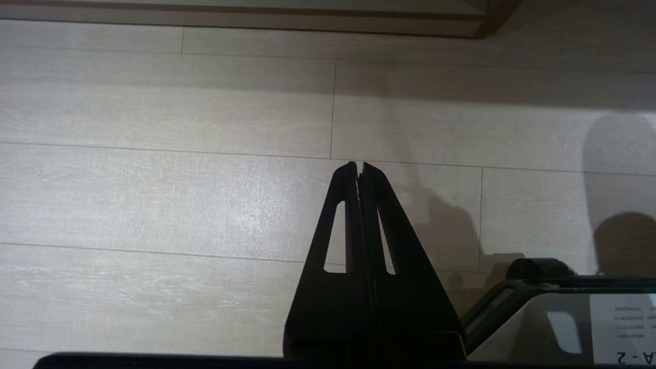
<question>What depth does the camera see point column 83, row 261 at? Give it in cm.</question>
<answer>Estimated at 63.8 centimeters.</answer>
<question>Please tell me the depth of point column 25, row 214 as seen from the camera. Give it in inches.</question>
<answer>Approximately 25.5 inches.</answer>
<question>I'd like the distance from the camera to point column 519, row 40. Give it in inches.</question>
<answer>I'd estimate 25.1 inches.</answer>
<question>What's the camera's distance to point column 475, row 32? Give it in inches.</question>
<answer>It's 24.5 inches away.</answer>
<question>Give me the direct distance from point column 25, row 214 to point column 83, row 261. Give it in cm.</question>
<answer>Best guess: 15.0 centimeters.</answer>
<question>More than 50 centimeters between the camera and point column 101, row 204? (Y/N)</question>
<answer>Y.</answer>
